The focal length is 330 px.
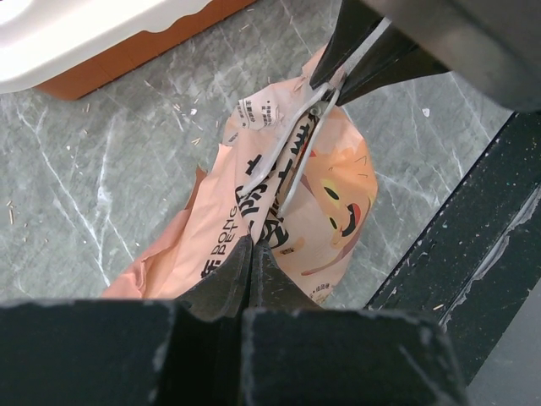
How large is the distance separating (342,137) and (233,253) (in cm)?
14.5

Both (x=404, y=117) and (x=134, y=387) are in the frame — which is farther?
(x=404, y=117)

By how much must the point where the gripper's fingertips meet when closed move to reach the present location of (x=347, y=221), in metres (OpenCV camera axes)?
(0.058, -0.007, 0.069)

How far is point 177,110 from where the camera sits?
0.34 m

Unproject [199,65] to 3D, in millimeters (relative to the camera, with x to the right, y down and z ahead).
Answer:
(-72, -146, 344)

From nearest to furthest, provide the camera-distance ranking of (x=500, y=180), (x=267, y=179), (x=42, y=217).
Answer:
(x=267, y=179) < (x=42, y=217) < (x=500, y=180)

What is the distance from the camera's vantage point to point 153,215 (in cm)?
32.0

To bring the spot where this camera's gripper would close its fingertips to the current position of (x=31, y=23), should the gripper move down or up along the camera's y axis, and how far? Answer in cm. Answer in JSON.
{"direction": "up", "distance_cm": 13.7}

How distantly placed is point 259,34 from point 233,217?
0.26 m

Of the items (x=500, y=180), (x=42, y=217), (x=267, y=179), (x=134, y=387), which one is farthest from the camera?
(x=500, y=180)

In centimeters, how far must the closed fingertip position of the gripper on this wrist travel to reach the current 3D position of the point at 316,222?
5.9

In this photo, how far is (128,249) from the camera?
1.031ft

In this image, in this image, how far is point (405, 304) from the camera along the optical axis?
0.32m

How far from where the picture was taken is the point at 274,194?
0.530ft

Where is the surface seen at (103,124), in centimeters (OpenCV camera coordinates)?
(-16.6, -8.1, 33.0)

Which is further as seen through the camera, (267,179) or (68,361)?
(267,179)

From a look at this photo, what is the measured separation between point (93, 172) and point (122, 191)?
3.4cm

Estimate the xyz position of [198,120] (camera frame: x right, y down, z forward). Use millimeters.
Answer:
(-72, -86, 335)

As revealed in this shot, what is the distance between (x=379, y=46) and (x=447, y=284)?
0.849 ft

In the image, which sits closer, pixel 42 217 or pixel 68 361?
pixel 68 361

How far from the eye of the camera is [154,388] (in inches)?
1.21

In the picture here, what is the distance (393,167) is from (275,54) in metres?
0.17

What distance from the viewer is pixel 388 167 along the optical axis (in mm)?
339

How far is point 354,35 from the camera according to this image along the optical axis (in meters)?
0.13

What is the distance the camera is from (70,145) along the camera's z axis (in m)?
0.33

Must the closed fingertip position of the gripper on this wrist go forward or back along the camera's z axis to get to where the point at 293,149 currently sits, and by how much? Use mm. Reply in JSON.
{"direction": "forward", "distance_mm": 24}

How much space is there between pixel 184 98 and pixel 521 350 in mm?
414
